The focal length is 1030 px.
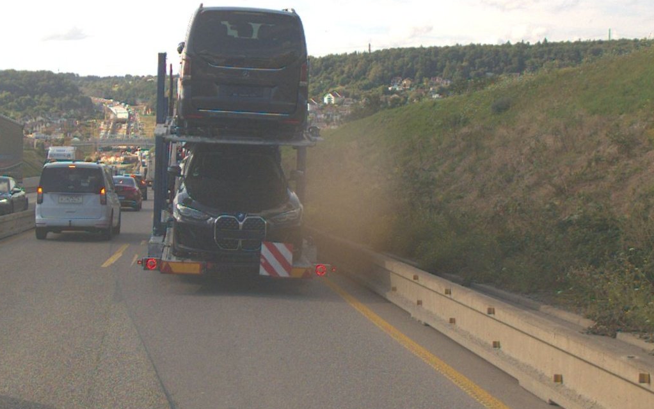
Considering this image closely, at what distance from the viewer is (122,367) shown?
27.6 ft

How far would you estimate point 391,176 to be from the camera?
148 feet

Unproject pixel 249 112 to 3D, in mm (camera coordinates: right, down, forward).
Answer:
(-1066, -1205, 14208)

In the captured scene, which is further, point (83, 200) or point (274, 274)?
point (83, 200)

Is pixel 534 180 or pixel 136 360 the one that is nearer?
pixel 136 360

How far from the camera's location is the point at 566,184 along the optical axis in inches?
1027

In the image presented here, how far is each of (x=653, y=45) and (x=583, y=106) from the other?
336 inches

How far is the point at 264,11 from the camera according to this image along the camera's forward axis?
1404 centimetres

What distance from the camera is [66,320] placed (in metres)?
11.1

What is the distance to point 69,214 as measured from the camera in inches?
921

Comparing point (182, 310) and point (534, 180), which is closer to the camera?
point (182, 310)

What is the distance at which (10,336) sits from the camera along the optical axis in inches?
389

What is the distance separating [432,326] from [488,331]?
6.64 feet

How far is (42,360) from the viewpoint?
8.58 metres

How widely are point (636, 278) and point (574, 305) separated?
0.78m

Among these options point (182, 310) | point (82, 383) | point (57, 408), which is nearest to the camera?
point (57, 408)

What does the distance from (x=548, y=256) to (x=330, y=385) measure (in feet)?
27.4

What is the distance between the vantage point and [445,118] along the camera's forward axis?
5398cm

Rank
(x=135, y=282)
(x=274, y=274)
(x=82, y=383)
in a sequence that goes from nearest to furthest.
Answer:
(x=82, y=383), (x=274, y=274), (x=135, y=282)

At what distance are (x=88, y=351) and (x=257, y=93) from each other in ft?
19.0

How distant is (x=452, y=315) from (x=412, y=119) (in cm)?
5141

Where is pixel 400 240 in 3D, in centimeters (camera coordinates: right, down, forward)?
(152, 72, 2173)

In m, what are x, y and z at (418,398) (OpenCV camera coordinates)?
(0.66, 1.34, 7.63)
